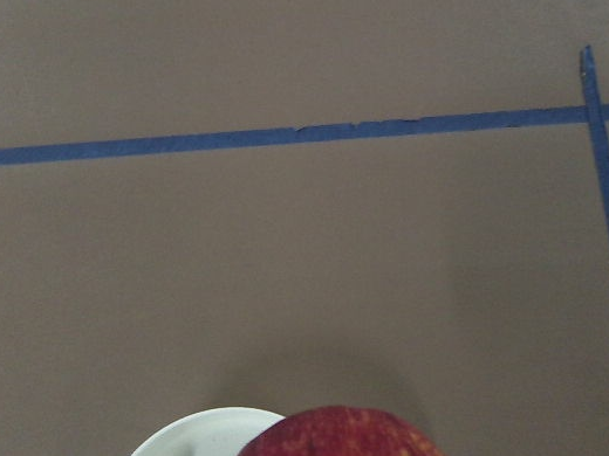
the spot at (526, 302) z distance from camera:
11 in
depth reading for the spot at (307, 267):
12 in
camera range to the spot at (245, 299):
12 in
